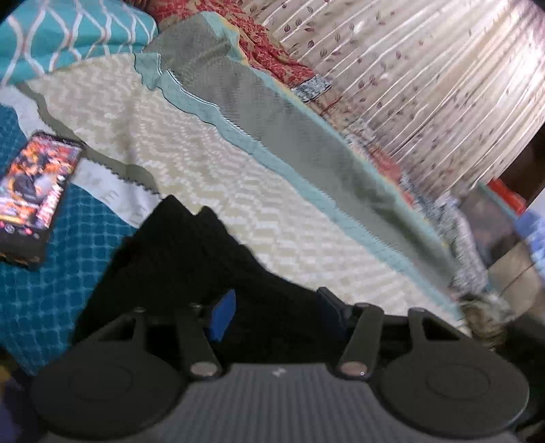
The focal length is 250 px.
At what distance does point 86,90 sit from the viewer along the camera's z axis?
254 mm

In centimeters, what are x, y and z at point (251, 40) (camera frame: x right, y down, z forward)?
(-11.3, -78.8, 82.2)

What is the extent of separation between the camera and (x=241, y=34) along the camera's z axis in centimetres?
71.3

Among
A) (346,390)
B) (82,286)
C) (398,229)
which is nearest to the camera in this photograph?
(346,390)

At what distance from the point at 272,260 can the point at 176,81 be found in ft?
1.542

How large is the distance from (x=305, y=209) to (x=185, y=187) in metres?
0.241

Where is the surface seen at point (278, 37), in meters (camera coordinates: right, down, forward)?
(-0.007, -1.026, 1.055)

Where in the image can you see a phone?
[34, 194]

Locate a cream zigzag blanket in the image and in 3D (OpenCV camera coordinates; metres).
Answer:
[238,170], at (-0.064, -0.096, 0.388)

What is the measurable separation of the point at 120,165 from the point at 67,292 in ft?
0.489

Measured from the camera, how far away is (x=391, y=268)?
571mm

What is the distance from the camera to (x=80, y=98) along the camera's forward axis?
0.790 feet

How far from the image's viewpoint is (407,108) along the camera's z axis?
3.962 feet

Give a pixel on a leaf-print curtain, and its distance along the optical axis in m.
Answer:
(426, 68), 1.032 m

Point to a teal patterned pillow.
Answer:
(68, 34)

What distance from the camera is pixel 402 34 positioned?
940 millimetres

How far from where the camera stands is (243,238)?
0.274 m

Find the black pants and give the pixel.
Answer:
(191,259)

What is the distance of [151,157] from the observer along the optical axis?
0.871 feet

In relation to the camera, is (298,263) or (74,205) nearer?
(74,205)

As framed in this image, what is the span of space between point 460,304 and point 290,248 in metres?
0.849

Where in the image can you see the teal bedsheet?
[44, 290]

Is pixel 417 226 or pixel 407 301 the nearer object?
pixel 407 301
